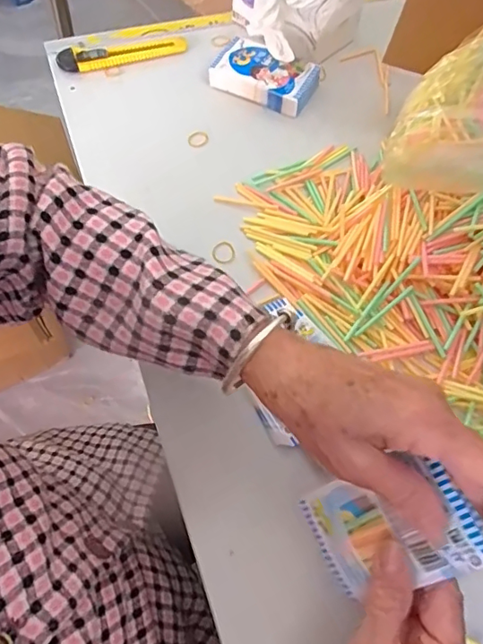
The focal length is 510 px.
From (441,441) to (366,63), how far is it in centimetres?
51.7

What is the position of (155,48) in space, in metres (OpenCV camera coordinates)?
(-0.099, -0.315, 0.573)

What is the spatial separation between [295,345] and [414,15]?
1.427ft

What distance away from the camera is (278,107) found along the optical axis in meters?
0.537

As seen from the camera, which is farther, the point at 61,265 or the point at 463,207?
the point at 463,207

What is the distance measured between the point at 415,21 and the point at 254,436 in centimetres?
44.7

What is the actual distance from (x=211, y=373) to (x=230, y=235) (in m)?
0.197

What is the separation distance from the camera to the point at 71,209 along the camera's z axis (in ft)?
0.961

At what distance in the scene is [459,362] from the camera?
15.94 inches

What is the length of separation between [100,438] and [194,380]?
0.198m

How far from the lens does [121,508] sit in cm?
41.7

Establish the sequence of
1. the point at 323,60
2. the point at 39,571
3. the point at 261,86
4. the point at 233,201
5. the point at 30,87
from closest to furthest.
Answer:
the point at 39,571 → the point at 233,201 → the point at 261,86 → the point at 323,60 → the point at 30,87

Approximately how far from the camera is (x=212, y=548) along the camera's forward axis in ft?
1.117

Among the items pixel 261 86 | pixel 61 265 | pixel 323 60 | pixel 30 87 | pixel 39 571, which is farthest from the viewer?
pixel 30 87

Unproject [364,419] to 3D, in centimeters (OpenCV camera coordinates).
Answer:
(5.5, 4.4, 23.2)

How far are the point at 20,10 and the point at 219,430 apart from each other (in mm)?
1752

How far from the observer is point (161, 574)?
1.309ft

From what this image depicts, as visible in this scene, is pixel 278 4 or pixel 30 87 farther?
pixel 30 87

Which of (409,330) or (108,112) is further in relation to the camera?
(108,112)

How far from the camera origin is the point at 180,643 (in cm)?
38.7

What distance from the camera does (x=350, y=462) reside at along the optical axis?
24.2 centimetres

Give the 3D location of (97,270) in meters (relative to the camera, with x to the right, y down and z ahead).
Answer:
(-0.084, -0.030, 0.292)

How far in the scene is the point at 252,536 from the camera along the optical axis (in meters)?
0.341
